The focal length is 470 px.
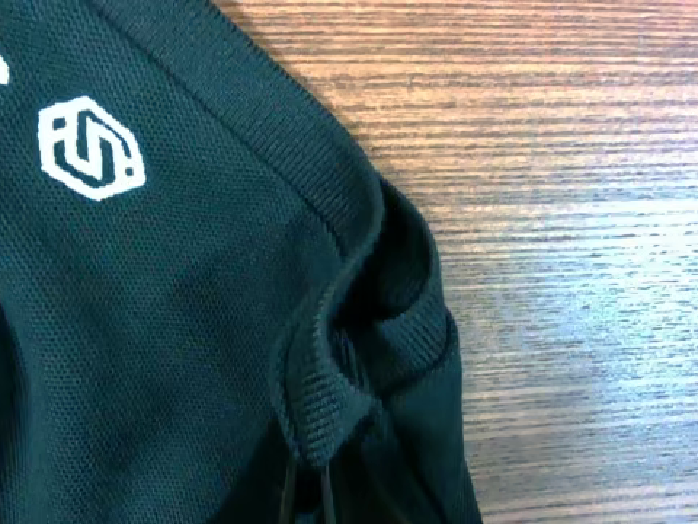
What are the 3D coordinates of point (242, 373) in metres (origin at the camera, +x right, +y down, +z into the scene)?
(-0.021, 0.022, 0.093)

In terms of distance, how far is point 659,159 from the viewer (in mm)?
111

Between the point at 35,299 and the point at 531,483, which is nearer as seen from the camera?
the point at 35,299

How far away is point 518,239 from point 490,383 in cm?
3.2

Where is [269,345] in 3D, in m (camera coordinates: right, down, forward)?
(-0.016, 0.017, 0.094)

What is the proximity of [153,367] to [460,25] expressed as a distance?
96 mm

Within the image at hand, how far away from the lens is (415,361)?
92 millimetres

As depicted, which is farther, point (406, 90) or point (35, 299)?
point (406, 90)

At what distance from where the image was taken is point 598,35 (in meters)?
0.109

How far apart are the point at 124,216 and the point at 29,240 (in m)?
0.017

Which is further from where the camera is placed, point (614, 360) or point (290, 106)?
point (614, 360)

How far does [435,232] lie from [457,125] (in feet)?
0.077

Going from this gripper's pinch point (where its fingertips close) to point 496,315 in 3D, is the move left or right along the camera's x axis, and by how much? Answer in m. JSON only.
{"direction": "right", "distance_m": 0.040}

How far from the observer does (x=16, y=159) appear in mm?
76

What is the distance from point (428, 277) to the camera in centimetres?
9.5

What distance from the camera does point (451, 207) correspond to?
10.3cm

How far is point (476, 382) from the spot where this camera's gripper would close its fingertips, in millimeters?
38

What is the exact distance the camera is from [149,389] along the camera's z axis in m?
0.089

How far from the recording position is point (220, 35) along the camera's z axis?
0.086 m

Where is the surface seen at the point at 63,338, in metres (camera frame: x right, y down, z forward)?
(-0.052, 0.014, 0.082)

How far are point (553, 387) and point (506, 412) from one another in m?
0.012

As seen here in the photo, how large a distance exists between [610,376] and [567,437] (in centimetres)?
1.7

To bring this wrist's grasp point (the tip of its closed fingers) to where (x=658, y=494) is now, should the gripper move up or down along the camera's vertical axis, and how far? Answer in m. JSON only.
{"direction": "down", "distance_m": 0.019}

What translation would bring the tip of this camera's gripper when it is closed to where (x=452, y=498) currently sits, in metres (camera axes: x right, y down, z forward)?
(0.030, 0.016, 0.006)

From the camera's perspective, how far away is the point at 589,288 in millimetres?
108
